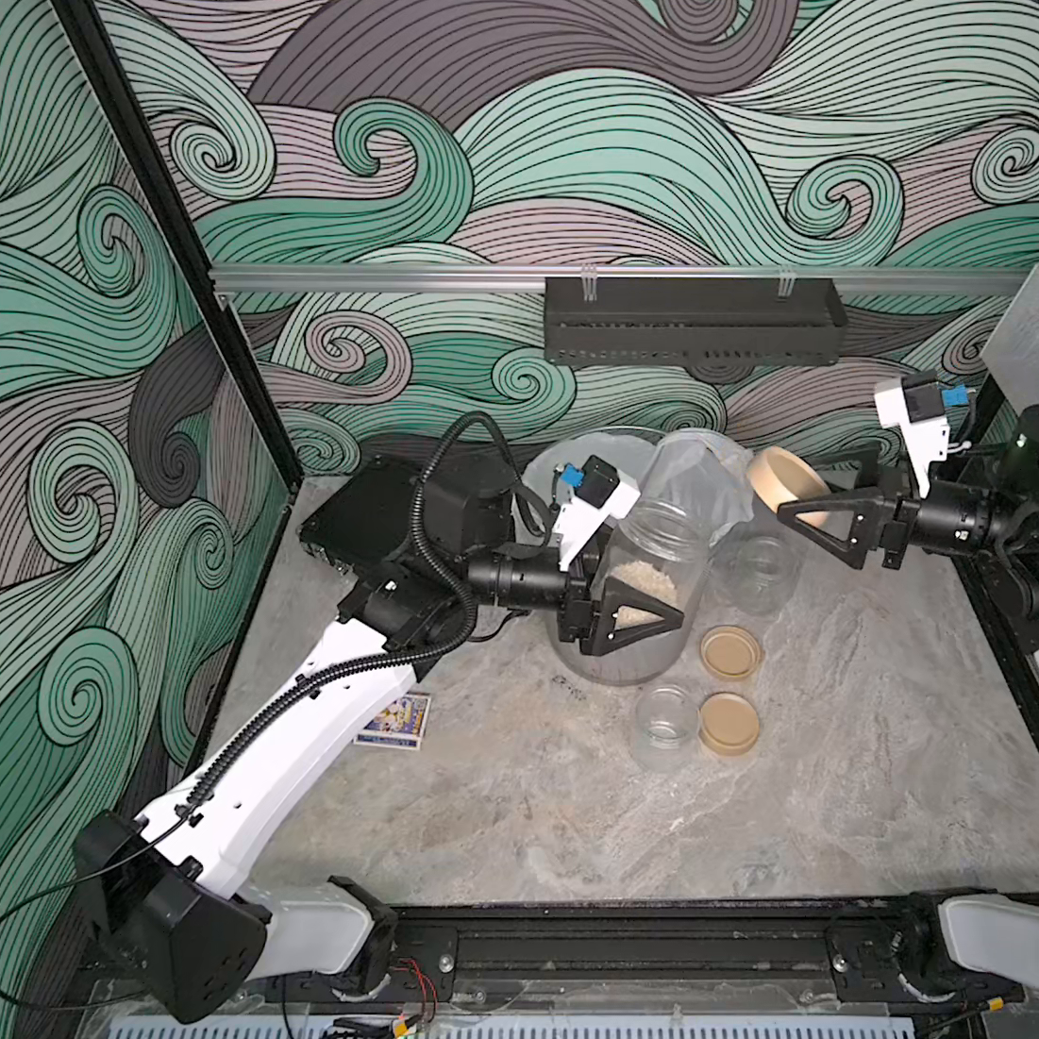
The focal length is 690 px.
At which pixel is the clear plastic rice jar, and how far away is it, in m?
(763, 573), 0.995 m
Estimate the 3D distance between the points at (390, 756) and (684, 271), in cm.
78.4
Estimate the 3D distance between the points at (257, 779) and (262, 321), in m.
0.829
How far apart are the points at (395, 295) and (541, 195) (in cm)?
26.8
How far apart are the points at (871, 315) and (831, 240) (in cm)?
15.5
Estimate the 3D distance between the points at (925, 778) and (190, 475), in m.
1.079
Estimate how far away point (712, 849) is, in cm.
83.1
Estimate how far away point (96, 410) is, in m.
0.789
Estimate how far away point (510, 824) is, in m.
0.854
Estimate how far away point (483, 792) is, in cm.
87.7
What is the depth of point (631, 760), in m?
0.903
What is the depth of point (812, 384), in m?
1.135
